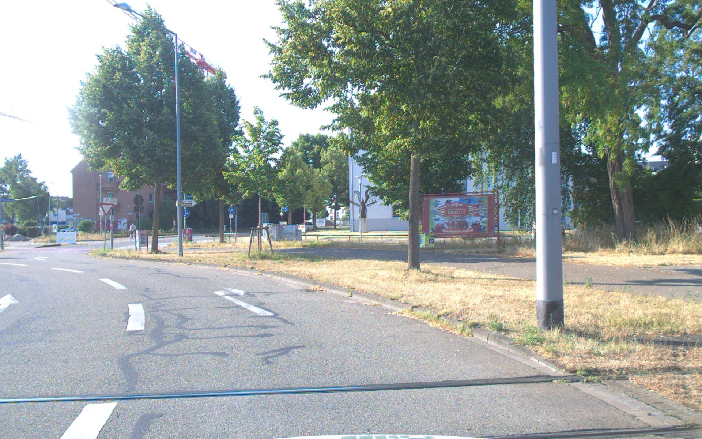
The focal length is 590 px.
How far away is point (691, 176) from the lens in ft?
92.7

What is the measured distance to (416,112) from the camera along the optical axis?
12.5 metres

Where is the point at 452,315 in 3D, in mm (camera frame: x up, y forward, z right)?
(-1440, 8931, 1455)

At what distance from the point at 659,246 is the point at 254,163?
15197 mm

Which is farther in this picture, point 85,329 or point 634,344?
point 85,329

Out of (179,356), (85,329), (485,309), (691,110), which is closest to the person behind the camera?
(179,356)

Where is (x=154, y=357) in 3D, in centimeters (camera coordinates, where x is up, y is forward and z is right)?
(-156, 680, -233)

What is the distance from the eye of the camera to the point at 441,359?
22.0 feet

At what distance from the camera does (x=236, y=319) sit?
955 cm

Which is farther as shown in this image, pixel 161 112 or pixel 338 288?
pixel 161 112

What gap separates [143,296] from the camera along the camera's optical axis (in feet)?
42.1

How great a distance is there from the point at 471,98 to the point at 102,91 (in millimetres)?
20788

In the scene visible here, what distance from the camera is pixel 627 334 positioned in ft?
25.4

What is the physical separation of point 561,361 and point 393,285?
7.20 m

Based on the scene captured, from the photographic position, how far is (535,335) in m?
7.43

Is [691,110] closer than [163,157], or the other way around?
[691,110]

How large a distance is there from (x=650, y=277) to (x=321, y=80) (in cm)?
929

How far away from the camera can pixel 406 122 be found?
1334 cm

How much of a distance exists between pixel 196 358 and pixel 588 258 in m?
16.0

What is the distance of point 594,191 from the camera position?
1201 inches

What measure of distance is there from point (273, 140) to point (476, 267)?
9337 millimetres

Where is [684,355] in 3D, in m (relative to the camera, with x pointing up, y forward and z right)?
(-1.50, 6.71, 3.72)

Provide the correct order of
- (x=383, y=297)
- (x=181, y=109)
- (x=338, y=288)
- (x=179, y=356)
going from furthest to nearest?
(x=181, y=109)
(x=338, y=288)
(x=383, y=297)
(x=179, y=356)
